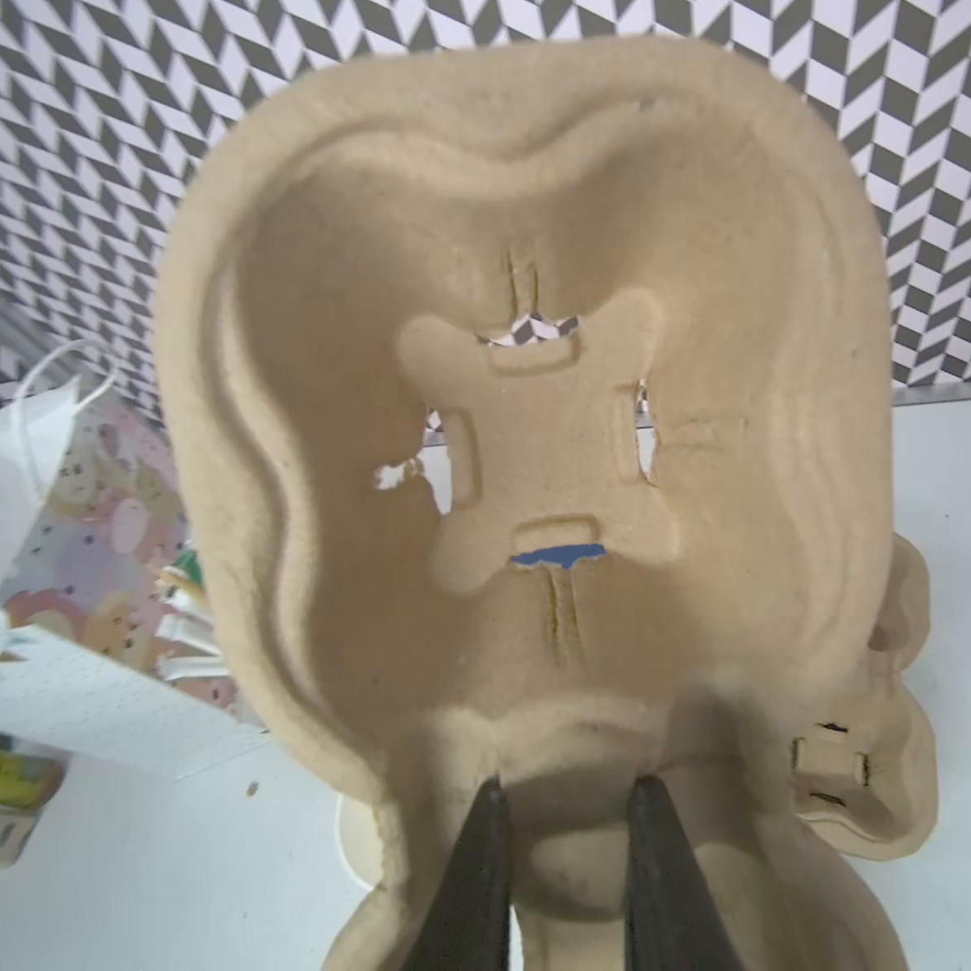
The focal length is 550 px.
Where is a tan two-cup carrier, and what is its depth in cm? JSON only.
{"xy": [532, 453], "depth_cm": 12.6}
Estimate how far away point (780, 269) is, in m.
0.093
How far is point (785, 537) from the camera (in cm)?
10.1
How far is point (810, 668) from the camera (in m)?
0.097
